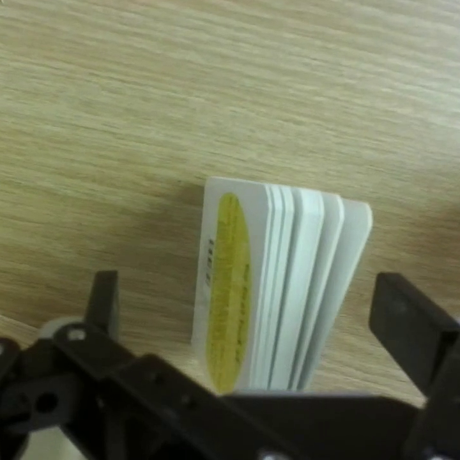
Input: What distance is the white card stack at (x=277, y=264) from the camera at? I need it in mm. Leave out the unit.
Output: 138
